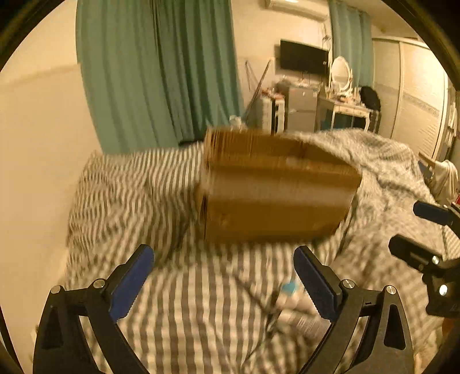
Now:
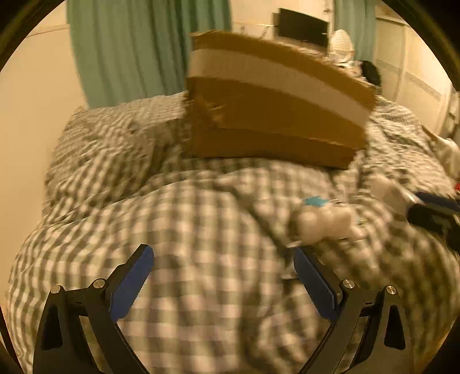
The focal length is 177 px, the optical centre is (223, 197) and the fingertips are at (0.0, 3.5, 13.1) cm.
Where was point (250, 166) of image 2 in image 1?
[248, 251]
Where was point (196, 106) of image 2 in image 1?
[209, 216]
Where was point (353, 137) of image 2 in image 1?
[336, 215]
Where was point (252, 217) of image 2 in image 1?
[248, 293]
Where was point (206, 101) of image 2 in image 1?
[216, 213]
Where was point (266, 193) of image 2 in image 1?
[258, 275]
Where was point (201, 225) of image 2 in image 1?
[214, 304]
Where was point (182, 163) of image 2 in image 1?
[198, 245]
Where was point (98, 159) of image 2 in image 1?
[127, 232]
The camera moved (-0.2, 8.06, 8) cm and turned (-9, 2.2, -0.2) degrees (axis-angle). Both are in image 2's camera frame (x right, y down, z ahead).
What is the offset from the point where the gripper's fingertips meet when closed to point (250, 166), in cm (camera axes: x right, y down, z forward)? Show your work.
Same point in image 1: (248, 251)
Lens distortion: small
Without the rotation = (248, 251) rotated by (9, -2.2, 0.2) degrees = (240, 222)
Disparity in y = 222 − 166 = 56 px
Pixels from centre = 222 − 197 = 25 px
Depth = (focal length × move down − pixels from centre × move ahead) / disparity = (177 × 8.06 − 25 × 8) / 56 = (1426.62 − 200) / 56 = 1226.62 / 56 = 21.9 cm
Right of the camera = (x − centre x) × depth / focal length = (250 − 223) × 21.9 / 177 = 3.3 cm
Down from the camera = (y − centre y) × depth / focal length = (166 − 197) × 21.9 / 177 = -3.8 cm
From the fingertips = (right, down, depth) − fingertips = (3.3, -3.8, 21.9) − (0.0, 3.5, 13.1) = (3.3, -7.3, 8.8) cm
If I closed now, would that point be between the fingertips? no
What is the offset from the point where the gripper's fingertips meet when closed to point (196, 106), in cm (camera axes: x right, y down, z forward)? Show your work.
Same point in image 1: (209, 216)
Lens distortion: too large to triangulate
Depth by eye ≈ 15.7 cm
Right of the camera ≈ -2.7 cm
Down from the camera ≈ -9.0 cm
From the fingertips = (right, down, depth) − fingertips = (-2.7, -9.0, 15.7) − (0.0, 3.5, 13.1) = (-2.7, -12.5, 2.6) cm
If I closed now, would that point be between the fingertips? no
